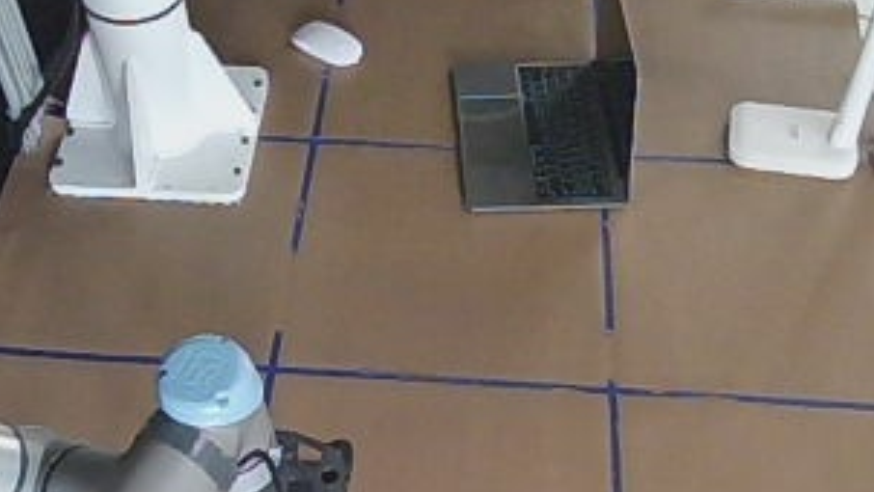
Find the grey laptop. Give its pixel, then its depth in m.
(562, 131), 1.493 m
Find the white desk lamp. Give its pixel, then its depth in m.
(762, 140), 1.453 m
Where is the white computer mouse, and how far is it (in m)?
(334, 44), 1.568 m
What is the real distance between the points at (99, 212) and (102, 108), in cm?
16.1
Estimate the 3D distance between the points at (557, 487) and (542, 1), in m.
0.894
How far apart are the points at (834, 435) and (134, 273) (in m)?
0.862
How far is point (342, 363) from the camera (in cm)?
126.1
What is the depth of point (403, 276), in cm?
134.1
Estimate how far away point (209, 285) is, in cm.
133.7
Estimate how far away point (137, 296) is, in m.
1.322
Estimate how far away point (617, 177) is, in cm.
142.9
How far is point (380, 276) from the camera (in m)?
1.342
